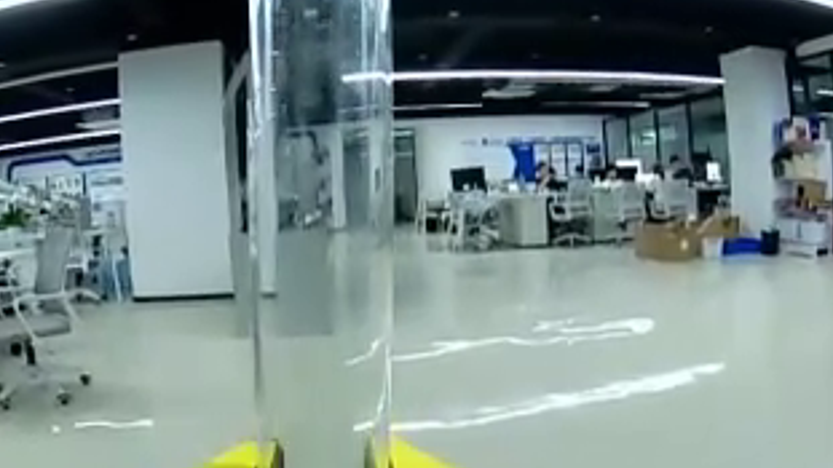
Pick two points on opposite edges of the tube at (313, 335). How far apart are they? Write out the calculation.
True size ≈ 2.1 cm
Edge pixels: (255, 335), (389, 335)
Size in the image = 389 − 255 = 134 px
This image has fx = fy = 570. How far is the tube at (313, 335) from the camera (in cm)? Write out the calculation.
Distance from the camera = focal length × true size / size in the image = 570 × 2.1 / 134 = 8.9 cm
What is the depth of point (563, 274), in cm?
471.6
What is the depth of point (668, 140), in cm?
536.4
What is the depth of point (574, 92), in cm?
525.4
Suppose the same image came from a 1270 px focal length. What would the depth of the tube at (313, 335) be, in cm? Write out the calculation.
Distance from the camera = focal length × true size / size in the image = 1270 × 2.1 / 134 = 19.9 cm
